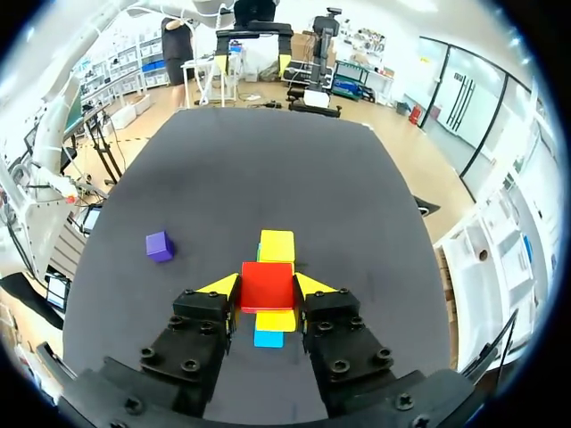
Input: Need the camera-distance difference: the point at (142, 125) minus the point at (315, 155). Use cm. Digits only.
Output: 166.9
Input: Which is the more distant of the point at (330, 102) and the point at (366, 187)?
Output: point at (330, 102)
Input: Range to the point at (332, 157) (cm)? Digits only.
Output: 40.5
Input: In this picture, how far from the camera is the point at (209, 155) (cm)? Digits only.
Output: 37.6
